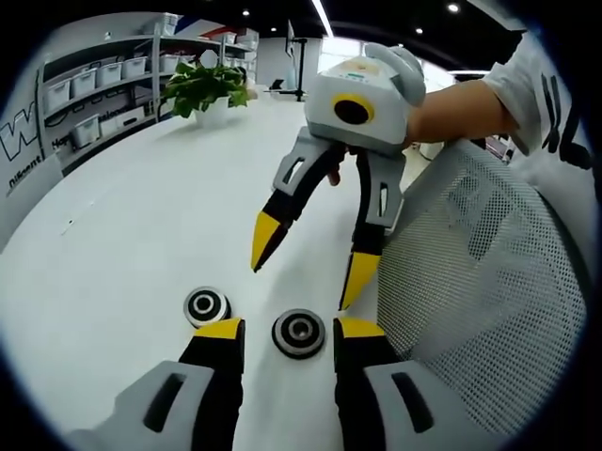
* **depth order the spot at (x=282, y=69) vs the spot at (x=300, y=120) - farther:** the spot at (x=282, y=69)
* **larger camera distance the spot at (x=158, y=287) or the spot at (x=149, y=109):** the spot at (x=149, y=109)
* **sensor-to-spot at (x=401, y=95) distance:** 9.6cm
